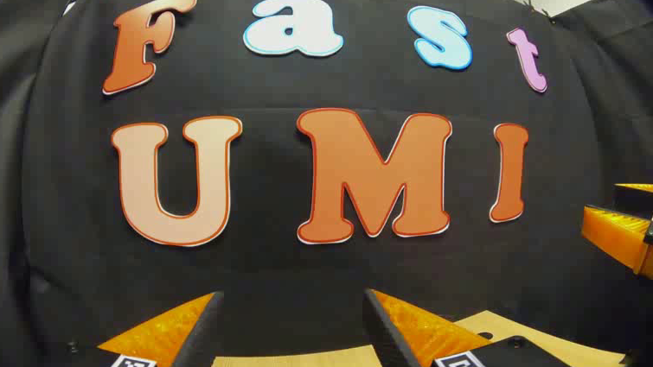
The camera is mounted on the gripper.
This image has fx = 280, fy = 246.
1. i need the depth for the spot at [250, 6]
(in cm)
About 55 centimeters
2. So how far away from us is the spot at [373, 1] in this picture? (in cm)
About 61 centimeters
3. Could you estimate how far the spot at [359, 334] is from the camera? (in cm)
About 61 centimeters
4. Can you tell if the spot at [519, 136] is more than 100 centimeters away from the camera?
No
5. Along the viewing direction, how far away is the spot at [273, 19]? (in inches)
About 22 inches
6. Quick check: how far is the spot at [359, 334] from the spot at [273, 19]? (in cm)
About 92 centimeters
